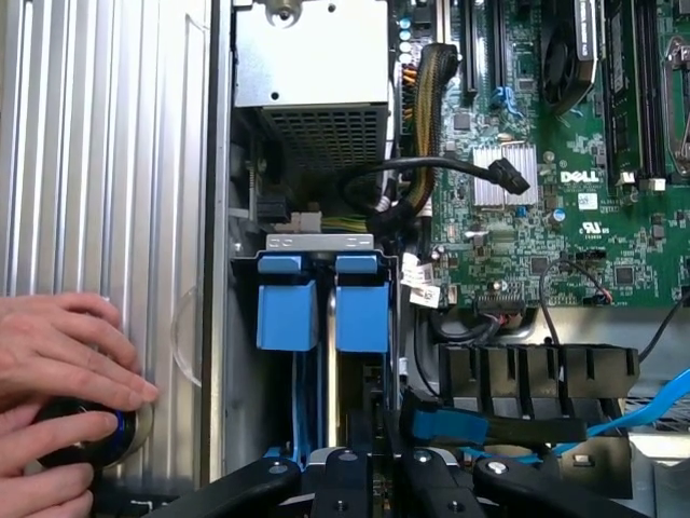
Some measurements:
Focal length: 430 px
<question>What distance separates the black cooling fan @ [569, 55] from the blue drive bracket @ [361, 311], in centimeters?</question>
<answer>21.1</answer>
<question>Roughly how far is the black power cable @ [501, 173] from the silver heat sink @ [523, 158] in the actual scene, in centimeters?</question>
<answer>7.3</answer>
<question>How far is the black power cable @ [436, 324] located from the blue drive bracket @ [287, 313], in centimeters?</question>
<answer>16.1</answer>
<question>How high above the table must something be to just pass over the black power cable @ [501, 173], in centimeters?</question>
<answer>10.6</answer>
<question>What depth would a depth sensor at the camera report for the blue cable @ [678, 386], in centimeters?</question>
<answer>18.5</answer>
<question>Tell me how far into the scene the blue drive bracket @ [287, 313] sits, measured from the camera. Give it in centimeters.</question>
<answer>17.4</answer>
